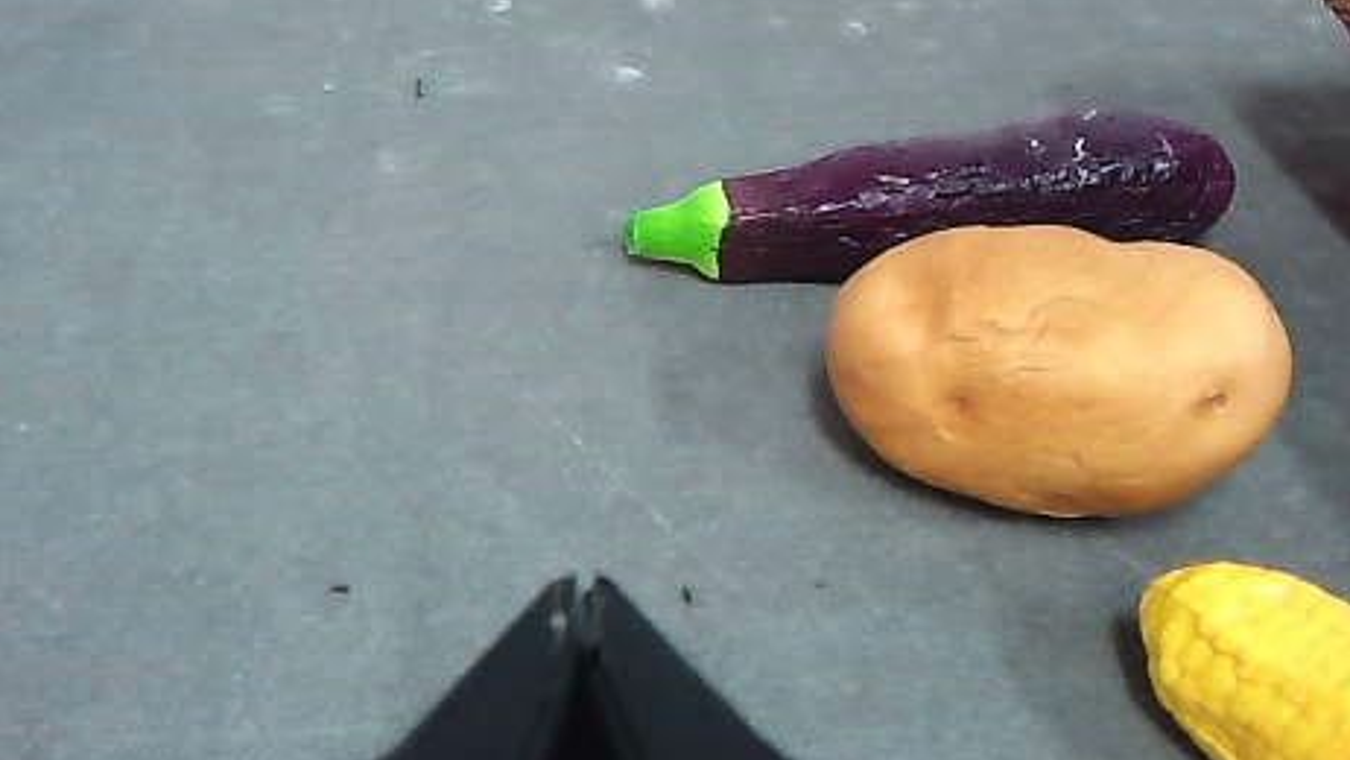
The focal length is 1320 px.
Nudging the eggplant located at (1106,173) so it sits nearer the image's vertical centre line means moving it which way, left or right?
Left.
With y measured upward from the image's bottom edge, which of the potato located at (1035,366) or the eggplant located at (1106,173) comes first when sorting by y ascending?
The potato.
